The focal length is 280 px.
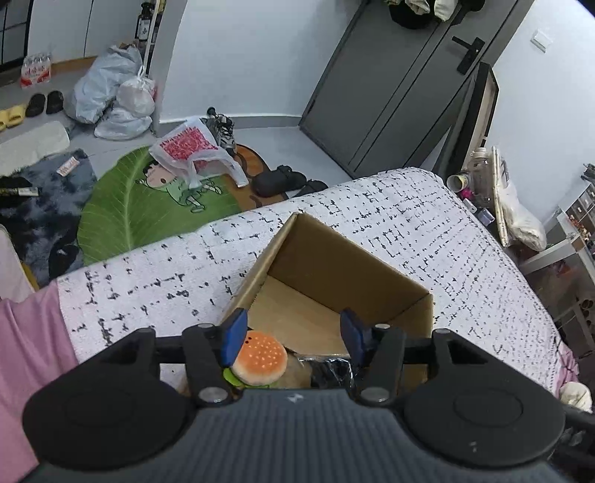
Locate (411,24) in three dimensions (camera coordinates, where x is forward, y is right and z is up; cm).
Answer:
(88.1, 53.8, 103.3)

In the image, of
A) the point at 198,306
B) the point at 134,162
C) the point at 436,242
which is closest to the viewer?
the point at 198,306

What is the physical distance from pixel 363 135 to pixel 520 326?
1213 millimetres

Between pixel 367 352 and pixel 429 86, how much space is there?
1349mm

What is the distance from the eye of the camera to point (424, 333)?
0.211 metres

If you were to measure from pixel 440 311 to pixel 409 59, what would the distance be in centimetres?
123.9

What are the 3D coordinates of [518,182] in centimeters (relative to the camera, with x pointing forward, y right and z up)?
(86.5, 94.4, 27.7)

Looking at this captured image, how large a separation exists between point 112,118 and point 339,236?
1.165 meters

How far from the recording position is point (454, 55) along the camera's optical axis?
2.817 feet

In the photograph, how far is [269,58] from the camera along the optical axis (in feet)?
3.582

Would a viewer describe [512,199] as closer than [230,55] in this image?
Yes

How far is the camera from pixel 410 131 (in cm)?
117.3

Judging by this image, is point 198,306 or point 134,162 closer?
point 198,306

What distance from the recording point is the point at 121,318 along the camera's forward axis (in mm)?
195

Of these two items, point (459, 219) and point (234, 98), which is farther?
point (234, 98)

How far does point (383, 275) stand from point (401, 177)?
434mm

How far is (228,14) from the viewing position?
2.565 feet

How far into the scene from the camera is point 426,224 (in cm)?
51.0

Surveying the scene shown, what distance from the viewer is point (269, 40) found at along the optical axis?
3.284ft

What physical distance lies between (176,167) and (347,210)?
745 millimetres

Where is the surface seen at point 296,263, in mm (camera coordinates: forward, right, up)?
(271, 1, -16)

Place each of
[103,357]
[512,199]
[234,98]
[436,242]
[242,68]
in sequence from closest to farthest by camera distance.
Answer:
[103,357], [436,242], [512,199], [242,68], [234,98]

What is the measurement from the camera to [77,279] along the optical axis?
19.6 cm
